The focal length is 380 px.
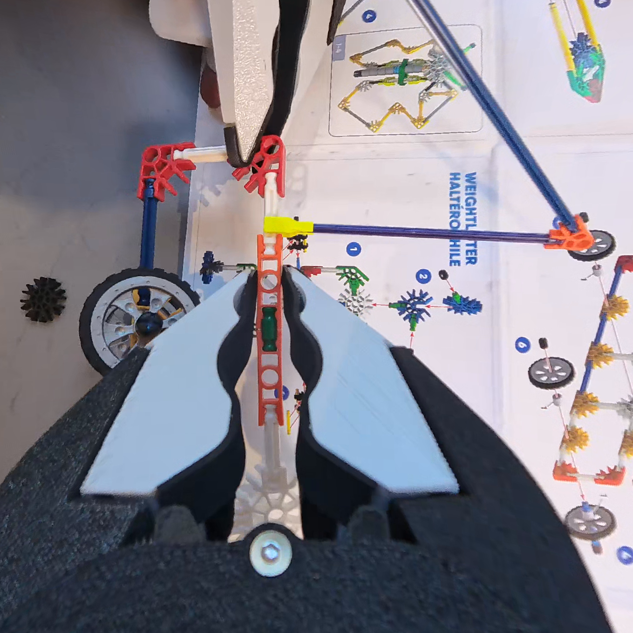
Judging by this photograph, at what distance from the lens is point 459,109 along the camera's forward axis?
0.602 ft

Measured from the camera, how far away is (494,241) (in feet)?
0.58

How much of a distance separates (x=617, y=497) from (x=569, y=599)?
13.9 cm

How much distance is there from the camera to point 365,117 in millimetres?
185

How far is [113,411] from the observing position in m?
0.07

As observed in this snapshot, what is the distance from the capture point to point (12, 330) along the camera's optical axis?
0.577ft

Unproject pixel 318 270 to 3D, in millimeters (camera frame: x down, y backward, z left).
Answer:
(-22, -177, 1)

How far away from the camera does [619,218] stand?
0.18m

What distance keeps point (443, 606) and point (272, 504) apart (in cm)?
12.4

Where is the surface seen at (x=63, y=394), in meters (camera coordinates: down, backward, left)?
(0.038, -0.172, 0.126)

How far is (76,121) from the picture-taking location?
18.8 centimetres

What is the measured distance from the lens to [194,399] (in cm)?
7.8

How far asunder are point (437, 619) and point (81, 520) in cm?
5.2

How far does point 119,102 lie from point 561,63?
21.8 centimetres

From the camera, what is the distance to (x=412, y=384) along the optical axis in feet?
0.29

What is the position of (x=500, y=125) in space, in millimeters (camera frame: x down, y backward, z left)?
(-78, -161, -72)
